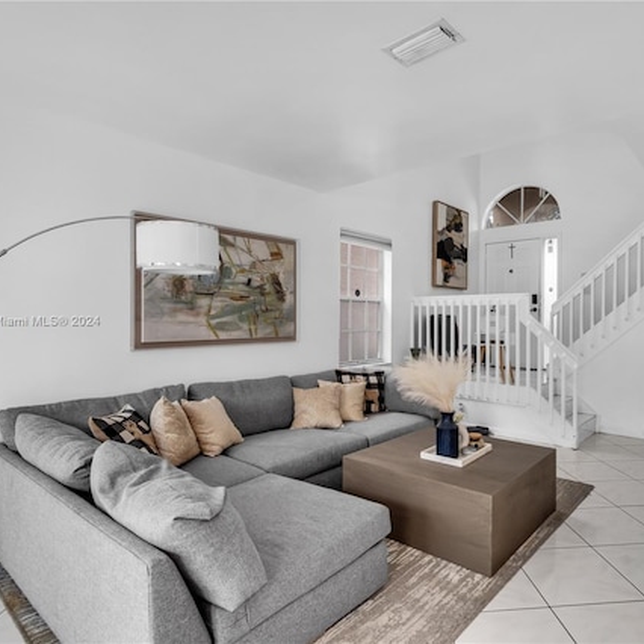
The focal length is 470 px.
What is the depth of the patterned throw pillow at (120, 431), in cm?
259.4
